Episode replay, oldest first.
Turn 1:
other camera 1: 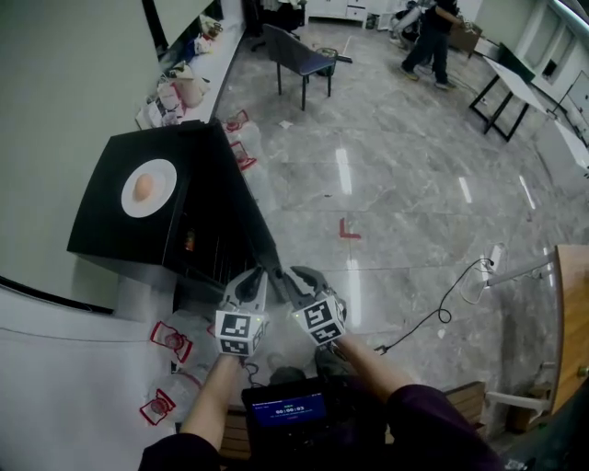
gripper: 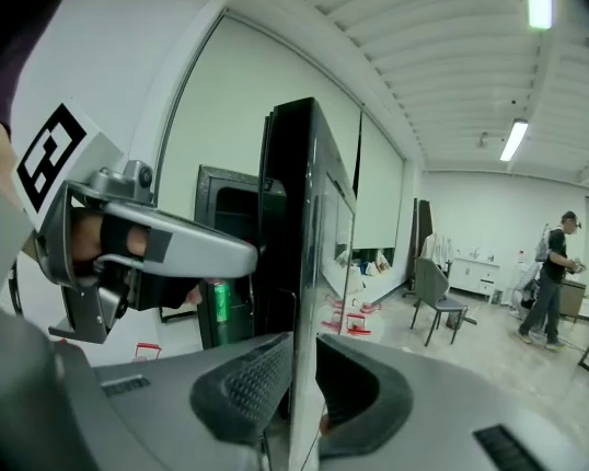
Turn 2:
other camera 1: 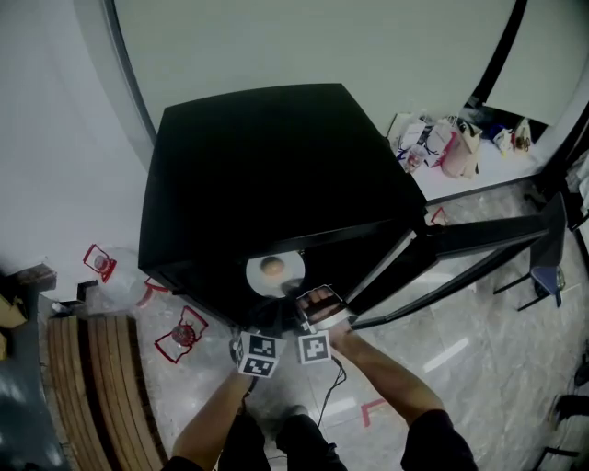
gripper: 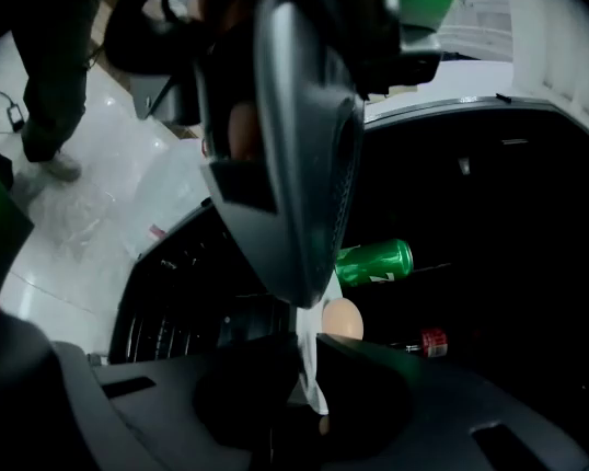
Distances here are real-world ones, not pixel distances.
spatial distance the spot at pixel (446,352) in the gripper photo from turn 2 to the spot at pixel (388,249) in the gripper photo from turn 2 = 0.2 m
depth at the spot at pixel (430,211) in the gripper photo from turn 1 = 2.6 m
